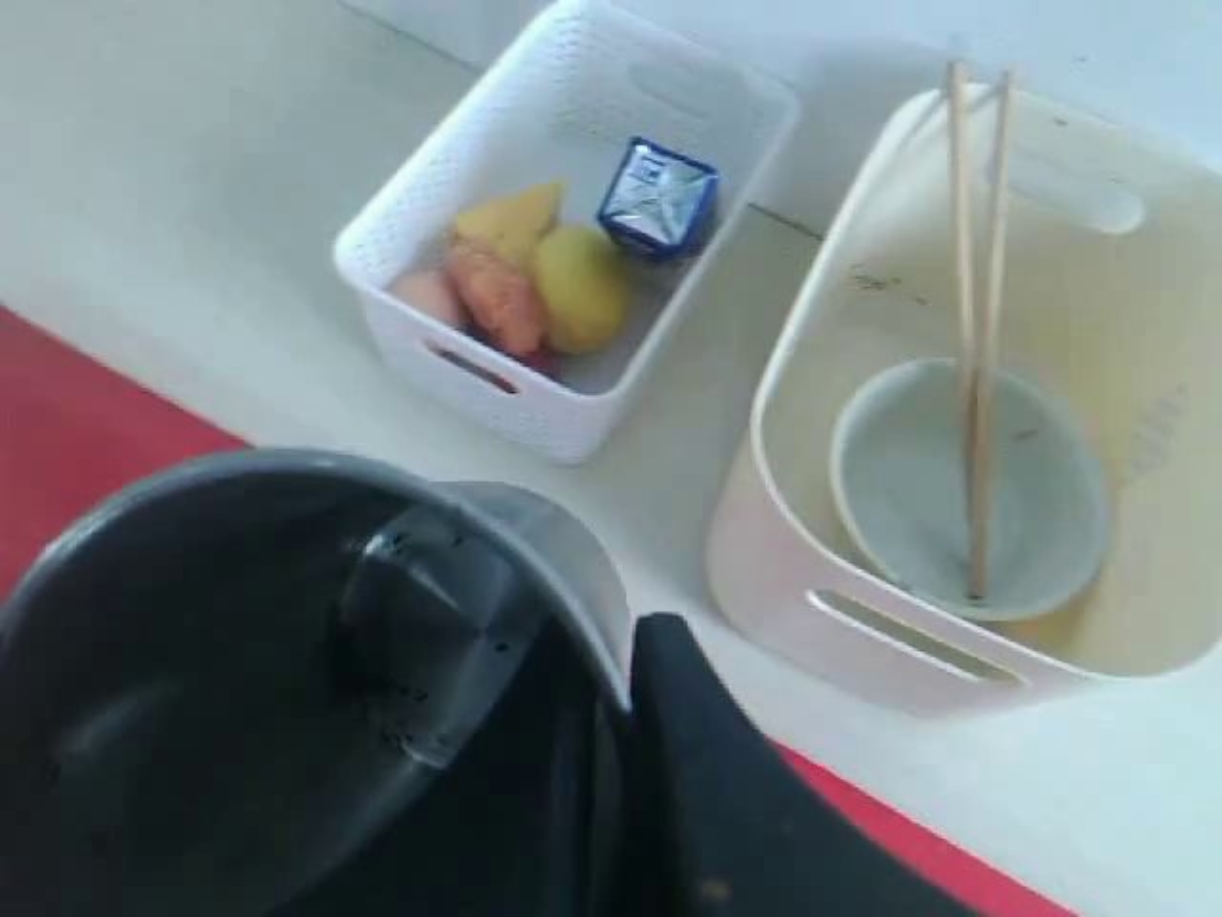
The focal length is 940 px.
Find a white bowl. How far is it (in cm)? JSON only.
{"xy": [898, 497], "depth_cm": 47.1}
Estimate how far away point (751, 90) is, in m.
0.501
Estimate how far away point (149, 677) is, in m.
0.127
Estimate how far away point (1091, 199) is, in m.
0.448
